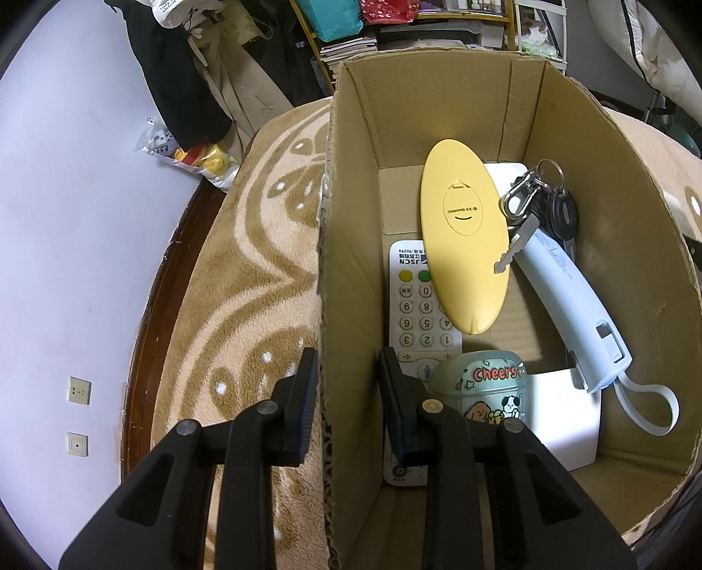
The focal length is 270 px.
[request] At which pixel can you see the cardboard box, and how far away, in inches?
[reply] (x=439, y=110), 6 in
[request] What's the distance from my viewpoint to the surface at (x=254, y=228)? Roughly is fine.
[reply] Around 10 in
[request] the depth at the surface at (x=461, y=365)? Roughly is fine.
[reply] Around 4 in
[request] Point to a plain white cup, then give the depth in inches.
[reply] Not visible
